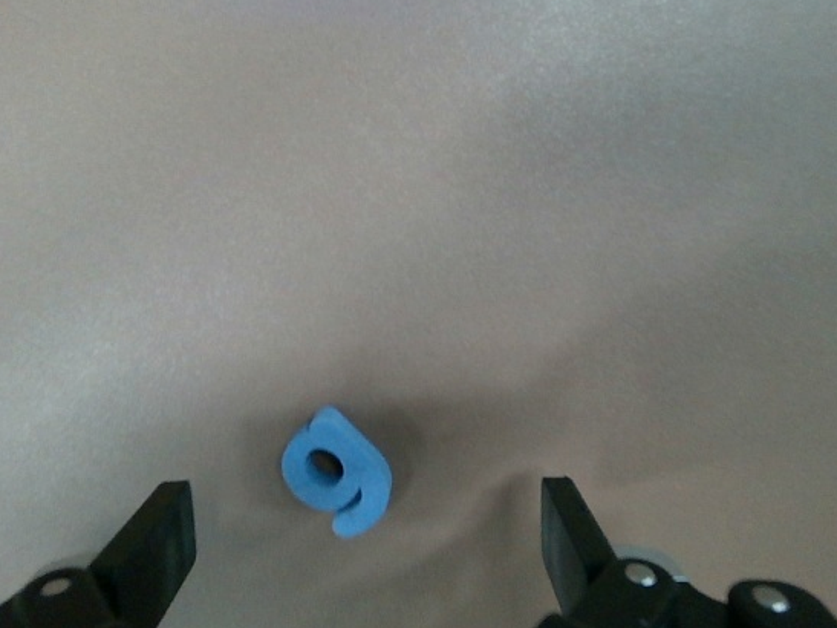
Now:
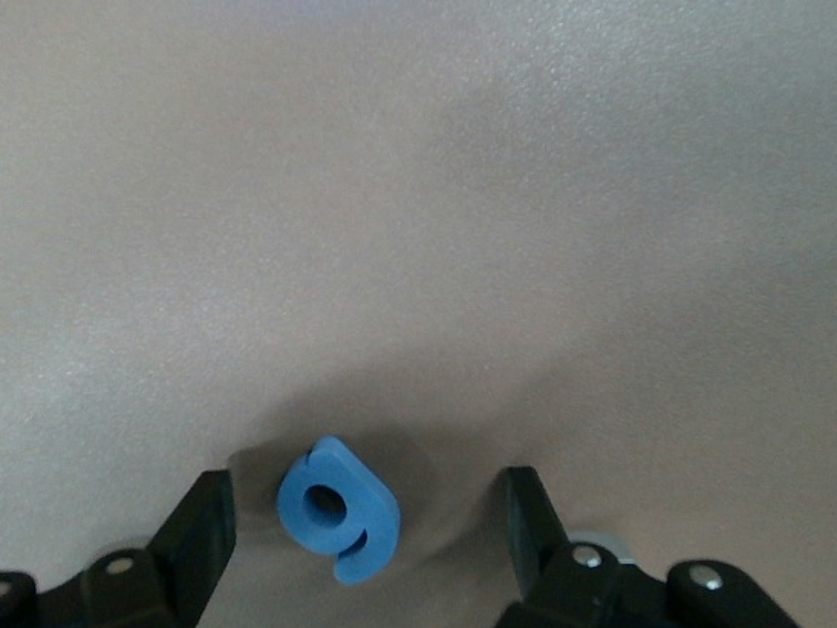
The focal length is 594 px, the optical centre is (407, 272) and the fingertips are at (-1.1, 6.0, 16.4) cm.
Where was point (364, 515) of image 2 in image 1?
[359, 475]
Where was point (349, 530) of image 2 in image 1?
[346, 489]
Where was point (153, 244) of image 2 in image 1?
[170, 236]
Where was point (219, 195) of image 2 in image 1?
[229, 192]
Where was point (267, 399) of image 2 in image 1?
[272, 374]
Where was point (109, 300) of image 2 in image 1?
[131, 286]
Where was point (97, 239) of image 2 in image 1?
[119, 231]
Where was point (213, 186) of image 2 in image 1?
[224, 183]
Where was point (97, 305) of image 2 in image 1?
[120, 290]
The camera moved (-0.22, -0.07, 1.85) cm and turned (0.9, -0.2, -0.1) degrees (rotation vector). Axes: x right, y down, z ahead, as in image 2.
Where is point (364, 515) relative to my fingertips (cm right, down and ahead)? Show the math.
Same point in image 1: (359, 475)
Lens distortion: small
With the camera's turn undone = (359, 475) rotated by (-0.9, 0.2, 0.1) degrees = (360, 485)
Parallax in y = 485 - 515 = -30 px
Pixels from centre = 485 - 272 = 213 px
Depth = (focal length × move down - pixels from centre × move ahead) / parallax = (594 × (-0.07) - 213 × 1.85) / (-30) = (-41.58 - 394.05) / (-30) = -435.63 / (-30) = 14.5 cm
Right of the camera = (x - centre x) × depth / focal length = (364 - 407) × 14.5 / 594 = -1.0 cm
Down from the camera = (y - centre y) × depth / focal length = (515 - 272) × 14.5 / 594 = 5.9 cm
Offset = (right, down, depth) - fingertips = (-1.0, 5.9, 14.5) - (-1.1, 6.0, 16.4) = (0.1, -0.1, -1.9) cm
If I closed now, would that point be between the fingertips? yes
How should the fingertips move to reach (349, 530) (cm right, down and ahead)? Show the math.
Same point in image 1: (346, 489)
Lens distortion: small
With the camera's turn undone = (346, 489) rotated by (-0.9, 0.2, 0.1) degrees = (347, 499)
Parallax in y = 499 - 530 = -31 px
Pixels from centre = 499 - 272 = 227 px
Depth = (focal length × move down - pixels from centre × move ahead) / parallax = (594 × (-0.07) - 227 × 1.85) / (-31) = (-41.58 - 419.95) / (-31) = -461.53 / (-31) = 14.9 cm
Right of the camera = (x - centre x) × depth / focal length = (349 - 407) × 14.9 / 594 = -1.5 cm
Down from the camera = (y - centre y) × depth / focal length = (530 - 272) × 14.9 / 594 = 6.5 cm
Offset = (right, down, depth) - fingertips = (-1.5, 6.5, 14.9) - (-1.1, 6.0, 16.4) = (-0.4, 0.5, -1.5) cm
If I closed now, would that point be between the fingertips? yes
